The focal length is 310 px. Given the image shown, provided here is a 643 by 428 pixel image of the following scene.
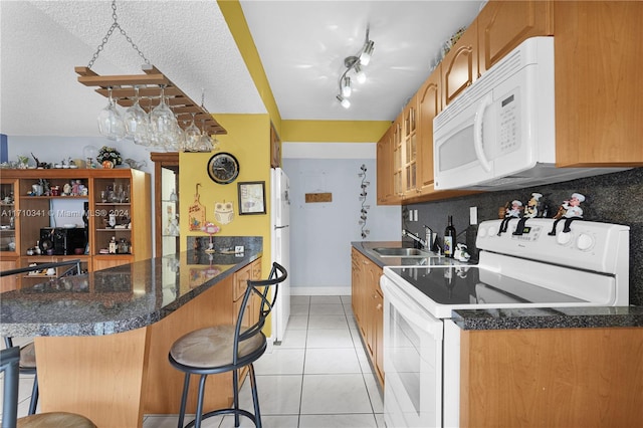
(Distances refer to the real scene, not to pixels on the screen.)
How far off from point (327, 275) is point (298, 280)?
0.42m

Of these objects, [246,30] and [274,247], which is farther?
[274,247]

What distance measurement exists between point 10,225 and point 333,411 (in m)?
4.56

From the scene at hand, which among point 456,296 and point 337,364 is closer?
point 456,296

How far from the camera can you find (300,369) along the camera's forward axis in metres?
2.42

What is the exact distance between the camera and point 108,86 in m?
1.57

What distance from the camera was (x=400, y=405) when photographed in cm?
142

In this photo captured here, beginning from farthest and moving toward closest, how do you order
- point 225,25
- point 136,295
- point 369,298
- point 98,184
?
point 98,184, point 369,298, point 225,25, point 136,295

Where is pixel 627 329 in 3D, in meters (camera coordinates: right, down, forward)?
(0.87, 0.33, 0.88)

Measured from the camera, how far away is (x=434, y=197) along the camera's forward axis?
8.36ft

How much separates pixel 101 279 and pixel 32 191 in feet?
11.9

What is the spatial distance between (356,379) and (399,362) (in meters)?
0.98

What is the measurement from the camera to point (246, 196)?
2.91 meters

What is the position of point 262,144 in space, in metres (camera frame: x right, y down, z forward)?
(-0.56, -0.67, 2.95)

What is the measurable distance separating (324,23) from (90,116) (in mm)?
2902

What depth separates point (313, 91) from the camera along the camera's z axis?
3.17 m

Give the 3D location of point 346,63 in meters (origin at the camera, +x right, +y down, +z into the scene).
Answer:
(0.20, -1.23, 2.52)

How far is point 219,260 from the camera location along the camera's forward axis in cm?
221

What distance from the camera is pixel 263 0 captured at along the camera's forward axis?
6.05ft

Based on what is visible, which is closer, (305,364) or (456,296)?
(456,296)

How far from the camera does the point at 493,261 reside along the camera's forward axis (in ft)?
5.33

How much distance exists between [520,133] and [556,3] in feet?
1.36

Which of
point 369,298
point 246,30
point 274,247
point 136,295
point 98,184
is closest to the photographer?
point 136,295
